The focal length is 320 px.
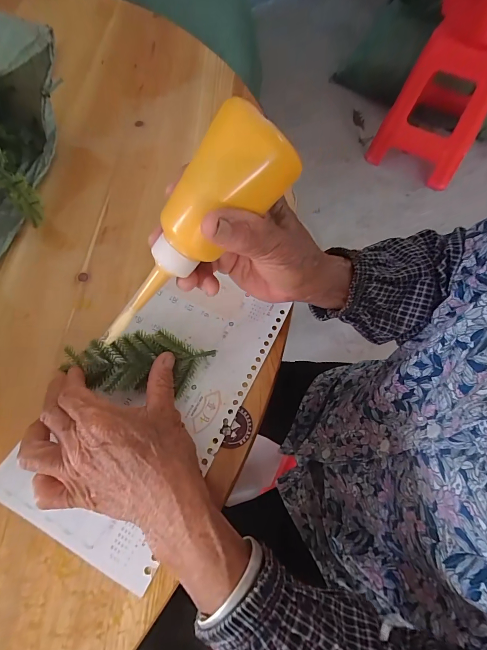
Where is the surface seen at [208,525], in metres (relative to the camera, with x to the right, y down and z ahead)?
(-0.021, 0.120, 0.195)

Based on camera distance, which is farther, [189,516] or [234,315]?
[234,315]

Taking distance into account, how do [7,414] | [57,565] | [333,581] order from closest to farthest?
1. [57,565]
2. [7,414]
3. [333,581]

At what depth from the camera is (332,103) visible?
4.704 ft

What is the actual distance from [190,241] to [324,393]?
34.1 centimetres

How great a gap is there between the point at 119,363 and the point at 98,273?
0.105 metres

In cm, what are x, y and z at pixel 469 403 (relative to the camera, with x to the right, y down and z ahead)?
(15.1, 5.2, 21.6)

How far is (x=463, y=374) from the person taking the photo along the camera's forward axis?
0.246 metres

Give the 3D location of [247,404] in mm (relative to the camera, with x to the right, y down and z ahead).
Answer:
(3, 66, 270)

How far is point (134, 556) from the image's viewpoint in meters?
0.224

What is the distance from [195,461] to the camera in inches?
8.66

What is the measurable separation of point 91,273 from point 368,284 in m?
0.263

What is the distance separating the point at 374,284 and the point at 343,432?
19.1 centimetres

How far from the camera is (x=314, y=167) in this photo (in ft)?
4.382

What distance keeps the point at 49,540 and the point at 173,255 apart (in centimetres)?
21.8

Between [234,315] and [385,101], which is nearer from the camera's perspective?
[234,315]

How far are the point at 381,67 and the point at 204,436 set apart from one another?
5.202 ft

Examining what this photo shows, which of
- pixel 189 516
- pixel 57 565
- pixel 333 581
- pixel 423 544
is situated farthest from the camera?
pixel 333 581

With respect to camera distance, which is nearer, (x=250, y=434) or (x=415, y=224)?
(x=250, y=434)

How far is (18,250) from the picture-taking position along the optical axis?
32.8 centimetres

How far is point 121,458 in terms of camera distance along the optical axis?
0.205 m

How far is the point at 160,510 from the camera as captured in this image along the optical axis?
199mm

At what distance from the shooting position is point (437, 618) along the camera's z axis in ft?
0.810
